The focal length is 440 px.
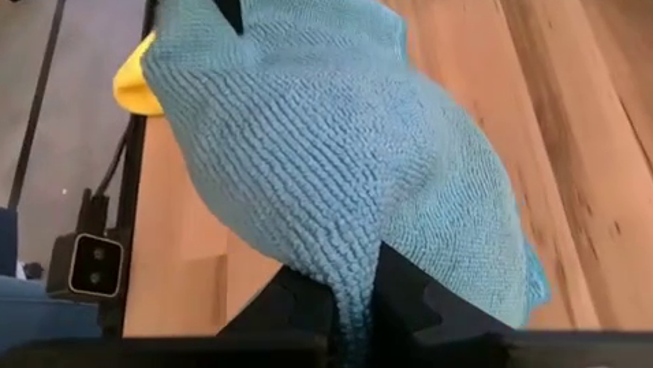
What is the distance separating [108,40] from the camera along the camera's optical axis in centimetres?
193.1

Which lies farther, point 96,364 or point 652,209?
point 652,209

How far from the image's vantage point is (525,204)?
0.26 metres

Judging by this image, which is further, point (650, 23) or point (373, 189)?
point (650, 23)

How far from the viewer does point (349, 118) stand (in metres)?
0.10

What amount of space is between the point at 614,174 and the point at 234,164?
237mm

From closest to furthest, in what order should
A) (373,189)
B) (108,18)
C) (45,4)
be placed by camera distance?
(373,189), (108,18), (45,4)

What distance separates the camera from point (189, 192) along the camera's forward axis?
0.36 meters

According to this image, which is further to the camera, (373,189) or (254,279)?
(254,279)

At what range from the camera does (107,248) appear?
0.34 metres

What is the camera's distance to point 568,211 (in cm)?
25.4

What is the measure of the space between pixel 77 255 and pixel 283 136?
0.936 ft

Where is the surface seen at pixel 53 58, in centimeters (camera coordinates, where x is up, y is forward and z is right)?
(61.6, 206.1, -133.8)

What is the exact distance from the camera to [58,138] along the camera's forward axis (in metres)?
1.82

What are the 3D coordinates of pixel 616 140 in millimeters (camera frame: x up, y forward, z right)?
(25, 257, 163)

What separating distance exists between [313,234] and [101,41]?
223.4 centimetres

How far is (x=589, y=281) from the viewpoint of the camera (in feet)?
0.79

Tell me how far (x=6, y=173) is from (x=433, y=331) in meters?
2.32

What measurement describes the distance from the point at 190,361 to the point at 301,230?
0.05m

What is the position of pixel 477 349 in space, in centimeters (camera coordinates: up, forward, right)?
(-1.5, 4.2, 1.4)

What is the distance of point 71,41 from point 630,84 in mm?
2361

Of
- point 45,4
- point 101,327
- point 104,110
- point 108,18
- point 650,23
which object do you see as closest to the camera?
point 650,23

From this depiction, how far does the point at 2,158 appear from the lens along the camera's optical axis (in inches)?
76.01
